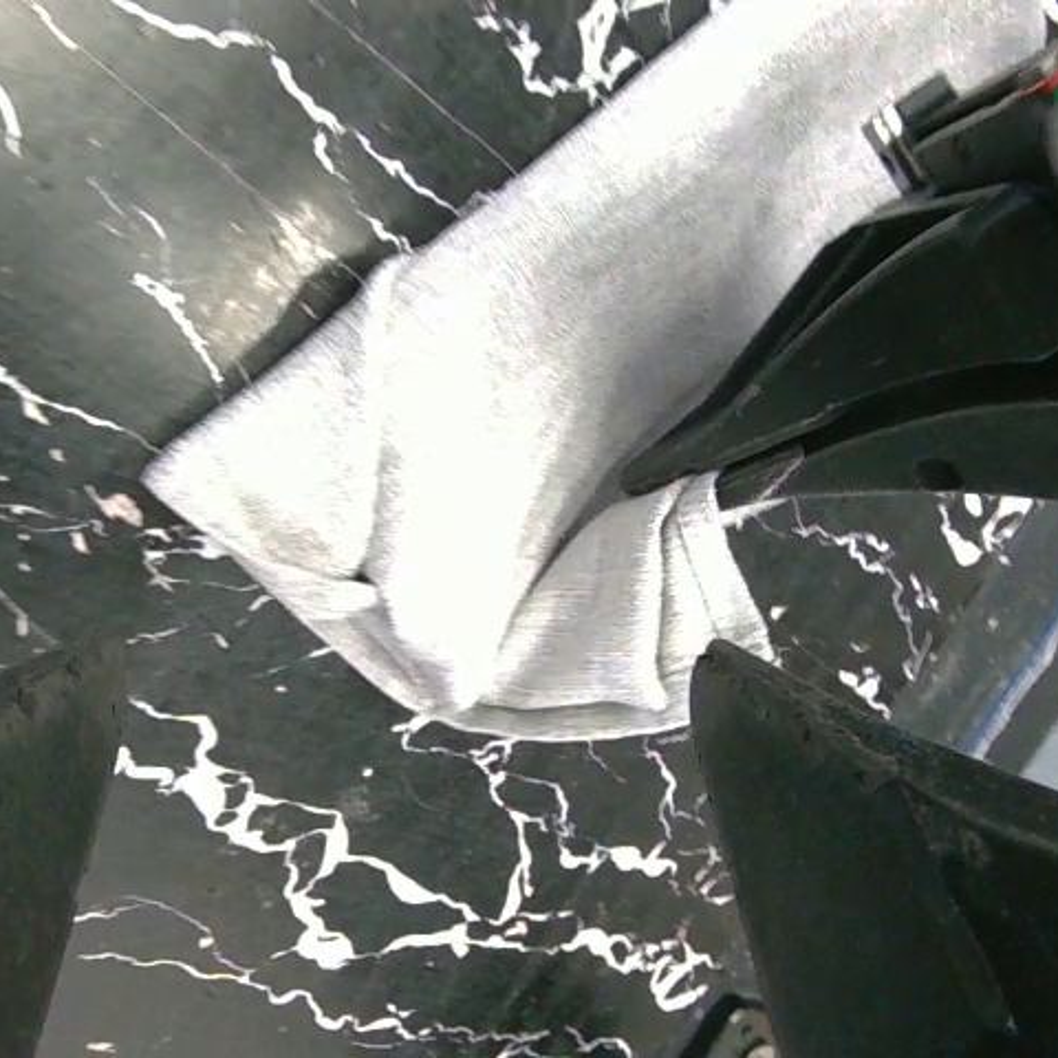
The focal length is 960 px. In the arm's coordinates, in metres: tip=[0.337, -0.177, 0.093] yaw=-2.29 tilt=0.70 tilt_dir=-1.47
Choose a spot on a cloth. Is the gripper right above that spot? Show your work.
Cloth: at (393, 474)
Spot straight below the gripper: (256, 521)
Offset right in the image ≈ 0.030 m
Offset up in the image ≈ 0.007 m
Image right, in the arm's axes = (cos(yaw), sin(yaw)) = (cos(-2.29), sin(-2.29)) = (-0.659, -0.752)
Image up, in the arm's axes = (-sin(yaw), cos(yaw)) = (0.752, -0.659)
Move = offset right · image right + offset up · image up = 0.030 · (-0.659, -0.752) + 0.007 · (0.752, -0.659) = (-0.015, -0.027) m
Goal = tip + move = (0.337, -0.177) + (-0.015, -0.027) = (0.322, -0.204) m
Distance to move = √((-0.015)² + (-0.027)²) = 0.031 m
Lined up (within 0.02 m)? 0.031 ≥ 0.02, so no
